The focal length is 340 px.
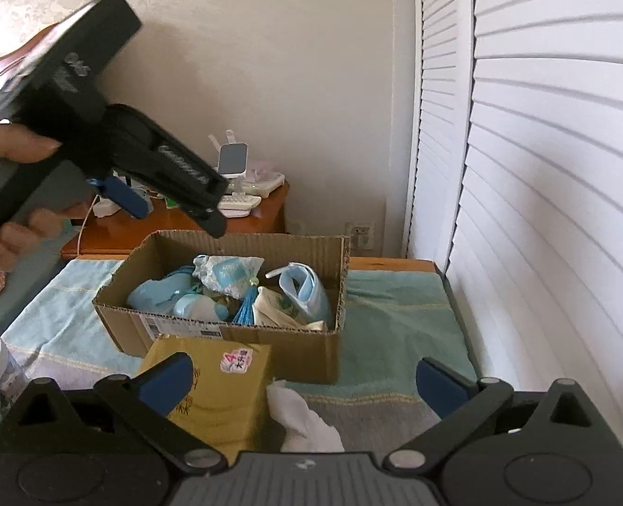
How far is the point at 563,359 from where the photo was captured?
0.161m

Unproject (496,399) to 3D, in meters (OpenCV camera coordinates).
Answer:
(0.047, 0.036, 0.072)

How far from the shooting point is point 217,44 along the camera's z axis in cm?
78.6

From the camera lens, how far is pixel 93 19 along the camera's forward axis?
12.0cm

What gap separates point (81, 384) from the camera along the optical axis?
0.266m

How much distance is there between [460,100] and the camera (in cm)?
34.4

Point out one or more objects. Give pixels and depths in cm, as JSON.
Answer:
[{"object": "blue face mask", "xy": [306, 287], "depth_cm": 30.3}, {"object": "sequined blue pouch", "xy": [229, 275], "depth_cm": 32.7}, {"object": "yellow padded envelope", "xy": [211, 378], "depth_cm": 20.9}, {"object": "cardboard box", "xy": [225, 331], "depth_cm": 25.3}, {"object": "white cloth", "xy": [304, 417], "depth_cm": 20.9}]

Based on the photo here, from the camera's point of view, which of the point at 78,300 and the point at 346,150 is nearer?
the point at 78,300

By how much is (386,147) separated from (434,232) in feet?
1.110

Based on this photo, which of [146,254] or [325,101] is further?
[325,101]

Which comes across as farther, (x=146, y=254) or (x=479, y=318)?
(x=146, y=254)

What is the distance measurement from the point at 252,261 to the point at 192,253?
0.092 meters

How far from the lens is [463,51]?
0.314 meters

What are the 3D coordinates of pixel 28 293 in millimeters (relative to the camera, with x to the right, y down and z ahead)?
(-615, 75, 564)

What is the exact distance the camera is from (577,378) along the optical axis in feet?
0.471

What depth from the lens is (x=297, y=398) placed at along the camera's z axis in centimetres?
21.4

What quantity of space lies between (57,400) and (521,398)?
0.117 m

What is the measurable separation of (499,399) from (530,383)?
6.78 inches
